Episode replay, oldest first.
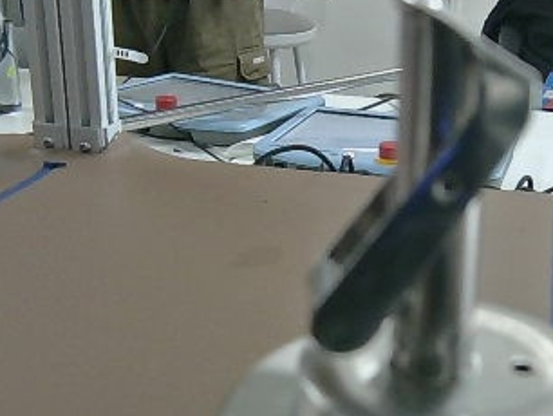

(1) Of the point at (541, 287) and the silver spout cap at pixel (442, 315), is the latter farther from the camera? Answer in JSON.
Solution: {"result": false}
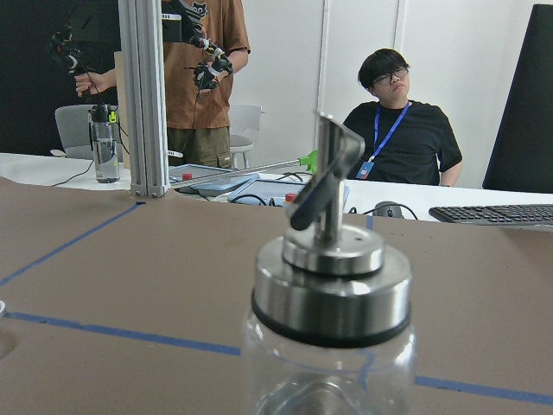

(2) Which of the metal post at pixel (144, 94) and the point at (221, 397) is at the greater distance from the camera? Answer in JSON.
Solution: {"result": "metal post at pixel (144, 94)"}
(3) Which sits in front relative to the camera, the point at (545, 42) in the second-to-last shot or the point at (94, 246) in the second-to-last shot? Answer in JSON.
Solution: {"result": "point at (94, 246) in the second-to-last shot"}
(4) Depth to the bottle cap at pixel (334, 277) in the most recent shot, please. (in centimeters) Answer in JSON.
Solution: {"result_cm": 11.6}
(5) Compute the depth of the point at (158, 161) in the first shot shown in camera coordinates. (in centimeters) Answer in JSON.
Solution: {"result_cm": 70.7}
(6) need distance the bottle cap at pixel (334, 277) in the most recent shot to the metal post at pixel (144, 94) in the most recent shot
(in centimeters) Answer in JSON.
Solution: {"result_cm": 64.5}
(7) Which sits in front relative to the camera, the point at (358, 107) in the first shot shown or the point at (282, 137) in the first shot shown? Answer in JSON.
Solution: {"result": "point at (282, 137) in the first shot shown"}
